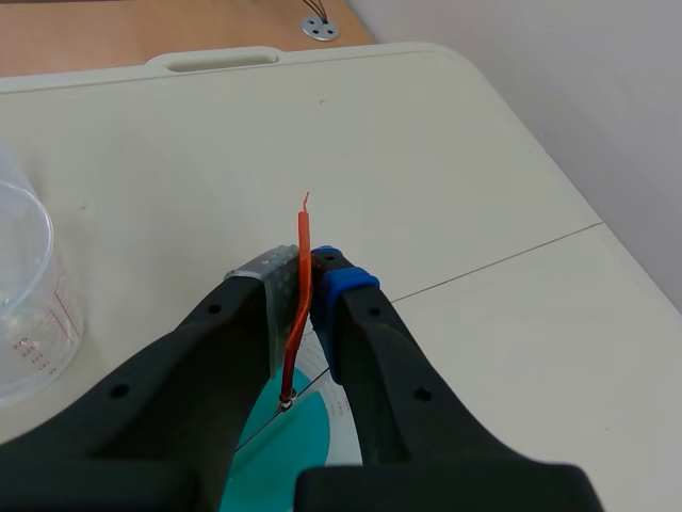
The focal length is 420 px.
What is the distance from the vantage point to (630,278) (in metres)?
0.364

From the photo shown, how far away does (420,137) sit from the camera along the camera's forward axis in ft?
1.296

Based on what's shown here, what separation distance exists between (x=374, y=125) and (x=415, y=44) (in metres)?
0.144

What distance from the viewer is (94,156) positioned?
30.4 cm

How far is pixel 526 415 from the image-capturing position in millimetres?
283

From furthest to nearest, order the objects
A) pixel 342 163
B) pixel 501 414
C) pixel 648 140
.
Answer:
pixel 648 140 → pixel 342 163 → pixel 501 414

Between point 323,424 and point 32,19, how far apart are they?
78.2 cm

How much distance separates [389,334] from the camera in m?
0.081

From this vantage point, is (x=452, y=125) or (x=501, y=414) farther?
(x=452, y=125)

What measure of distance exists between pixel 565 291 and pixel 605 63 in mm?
304

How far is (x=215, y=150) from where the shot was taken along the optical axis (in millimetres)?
334

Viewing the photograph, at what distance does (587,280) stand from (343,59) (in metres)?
0.312

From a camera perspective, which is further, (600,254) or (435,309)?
(600,254)

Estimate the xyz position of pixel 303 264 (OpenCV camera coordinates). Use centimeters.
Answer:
(-1.3, 0.3, 12.0)

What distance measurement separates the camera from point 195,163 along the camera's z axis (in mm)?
323

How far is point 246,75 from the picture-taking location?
0.381m

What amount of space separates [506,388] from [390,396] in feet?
0.844

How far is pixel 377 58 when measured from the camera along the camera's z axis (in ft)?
1.430

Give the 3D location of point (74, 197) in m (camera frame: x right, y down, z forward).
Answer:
(-0.189, -0.038, 0.285)

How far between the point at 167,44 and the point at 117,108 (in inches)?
17.27

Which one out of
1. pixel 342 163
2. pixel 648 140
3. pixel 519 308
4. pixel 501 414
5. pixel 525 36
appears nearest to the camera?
pixel 501 414

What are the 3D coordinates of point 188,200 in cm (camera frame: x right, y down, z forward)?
(-11.7, -3.9, 30.7)

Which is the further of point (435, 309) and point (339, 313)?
point (435, 309)
